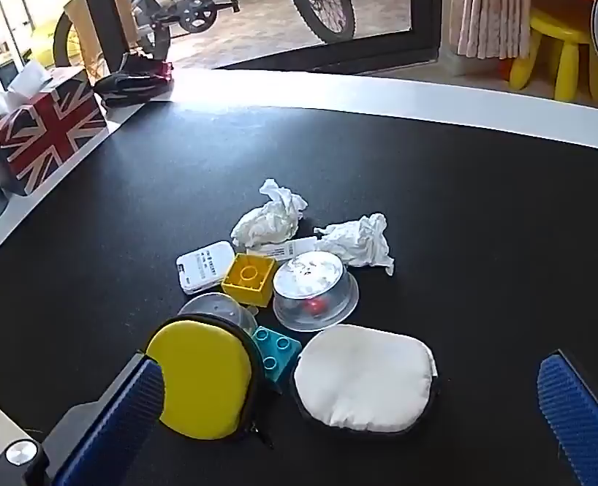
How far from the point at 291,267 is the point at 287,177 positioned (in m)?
0.14

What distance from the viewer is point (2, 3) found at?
219.1cm

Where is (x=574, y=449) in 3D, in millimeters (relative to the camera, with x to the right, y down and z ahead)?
(62, 49, 82)

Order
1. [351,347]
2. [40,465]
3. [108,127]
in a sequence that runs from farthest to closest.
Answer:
1. [108,127]
2. [351,347]
3. [40,465]

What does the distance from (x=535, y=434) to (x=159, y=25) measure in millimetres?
1753

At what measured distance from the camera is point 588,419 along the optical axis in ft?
0.25

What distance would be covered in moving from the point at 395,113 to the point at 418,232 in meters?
0.19

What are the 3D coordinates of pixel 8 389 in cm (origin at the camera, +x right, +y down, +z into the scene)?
(-24.6, 12.1, 30.5)

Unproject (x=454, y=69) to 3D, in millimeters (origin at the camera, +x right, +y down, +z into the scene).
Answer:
(535, -613, 1431)

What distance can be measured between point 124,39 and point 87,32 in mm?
287

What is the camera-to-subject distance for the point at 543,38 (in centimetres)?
121.8

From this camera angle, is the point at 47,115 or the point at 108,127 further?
the point at 108,127

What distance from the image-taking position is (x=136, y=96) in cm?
62.0

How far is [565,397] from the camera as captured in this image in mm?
89

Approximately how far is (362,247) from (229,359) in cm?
13.1

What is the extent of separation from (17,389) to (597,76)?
63.05 inches

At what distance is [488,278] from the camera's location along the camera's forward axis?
0.31 metres

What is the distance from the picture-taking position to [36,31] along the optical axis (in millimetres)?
2459

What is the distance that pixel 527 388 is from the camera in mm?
242

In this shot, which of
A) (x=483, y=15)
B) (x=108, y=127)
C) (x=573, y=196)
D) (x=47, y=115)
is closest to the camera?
(x=573, y=196)

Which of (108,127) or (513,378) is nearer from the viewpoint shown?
(513,378)

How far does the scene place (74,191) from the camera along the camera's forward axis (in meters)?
0.49

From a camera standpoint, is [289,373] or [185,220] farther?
[185,220]
